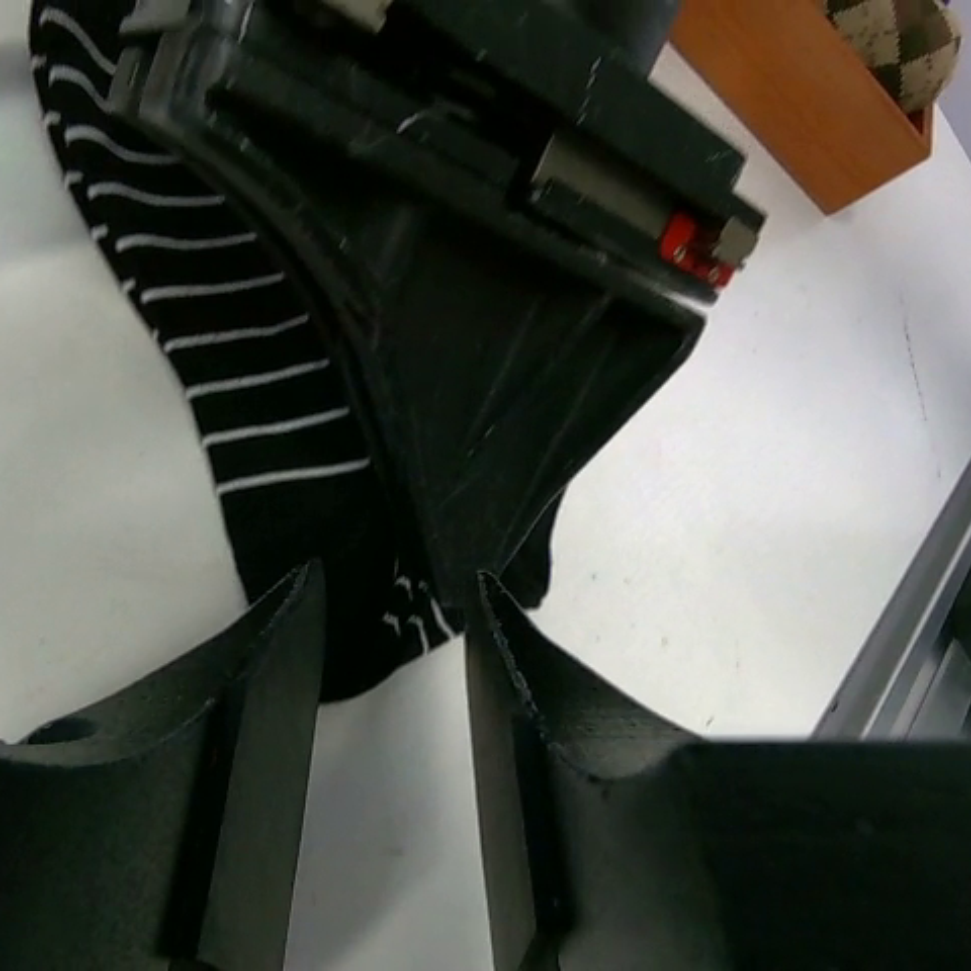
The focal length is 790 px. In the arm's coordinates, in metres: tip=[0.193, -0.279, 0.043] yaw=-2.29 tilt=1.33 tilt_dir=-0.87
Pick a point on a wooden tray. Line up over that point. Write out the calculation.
Wooden tray: at (775, 59)
Spot straight below the gripper: (316, 619)
Error right in the picture ≈ 0.174 m
Error up in the picture ≈ 0.257 m
Picture right, in the arm's axes = (cos(yaw), sin(yaw)) = (cos(-2.29), sin(-2.29)) = (-0.659, -0.752)
Picture up, in the arm's axes = (-sin(yaw), cos(yaw)) = (0.752, -0.659)
Move = error right * picture right + error up * picture up = 0.174 * (-0.659, -0.752) + 0.257 * (0.752, -0.659) = (0.079, -0.300) m
Goal = tip + move = (0.193, -0.279) + (0.079, -0.300) = (0.272, -0.579) m
Distance to move = sqrt(0.079^2 + (-0.300)^2) = 0.310 m
Lined up to begin with (within 0.02 m)? 0.310 >= 0.02, so no
